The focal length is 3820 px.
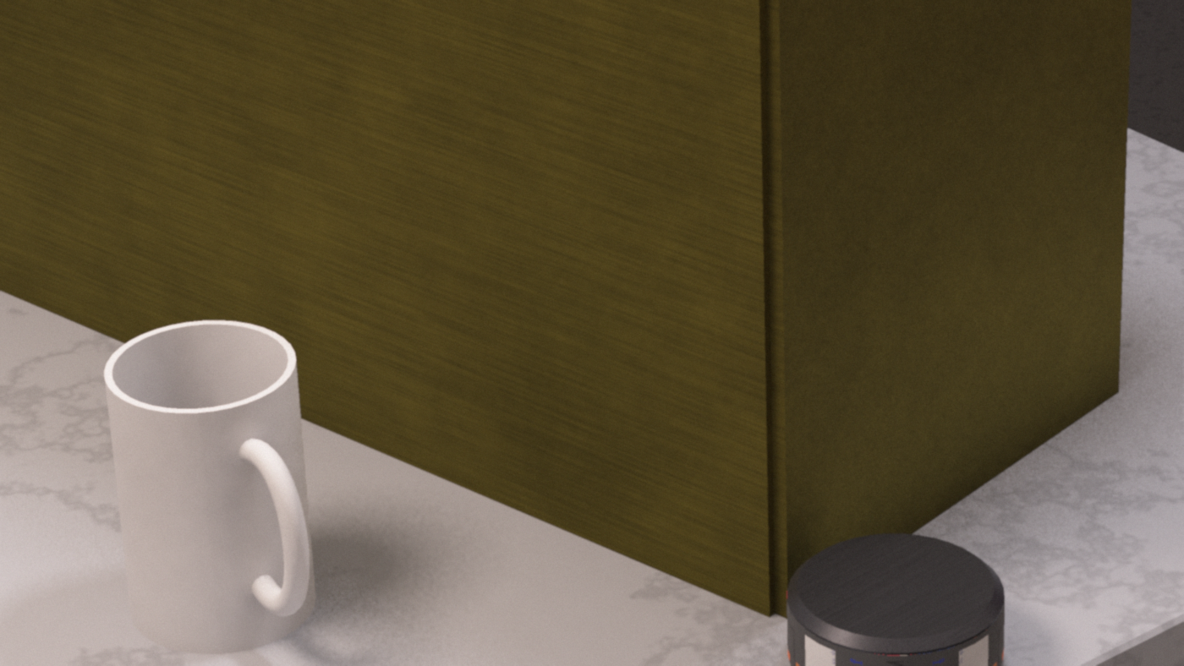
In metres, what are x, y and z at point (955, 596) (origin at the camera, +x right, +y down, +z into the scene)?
(0.141, 0.102, 1.485)

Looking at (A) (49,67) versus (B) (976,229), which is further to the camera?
(A) (49,67)

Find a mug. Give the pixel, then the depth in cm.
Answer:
(211,485), 149.6 cm

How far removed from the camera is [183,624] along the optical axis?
152.8cm

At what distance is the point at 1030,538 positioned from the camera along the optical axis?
1.587 meters

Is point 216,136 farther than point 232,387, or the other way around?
point 216,136

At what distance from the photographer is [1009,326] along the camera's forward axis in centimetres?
160.5

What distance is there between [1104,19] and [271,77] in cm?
35.1

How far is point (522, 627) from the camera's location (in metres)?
1.541

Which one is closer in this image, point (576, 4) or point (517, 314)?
point (576, 4)

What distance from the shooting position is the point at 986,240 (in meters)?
1.571

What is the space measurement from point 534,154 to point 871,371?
6.32 inches

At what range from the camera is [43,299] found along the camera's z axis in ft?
5.896

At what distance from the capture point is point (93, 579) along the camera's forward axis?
5.203 ft

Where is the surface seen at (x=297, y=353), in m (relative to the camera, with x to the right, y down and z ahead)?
(-0.130, 0.009, 1.682)

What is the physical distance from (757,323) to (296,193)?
0.255 m

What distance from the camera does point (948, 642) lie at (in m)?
1.462

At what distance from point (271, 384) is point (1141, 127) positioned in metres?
2.164
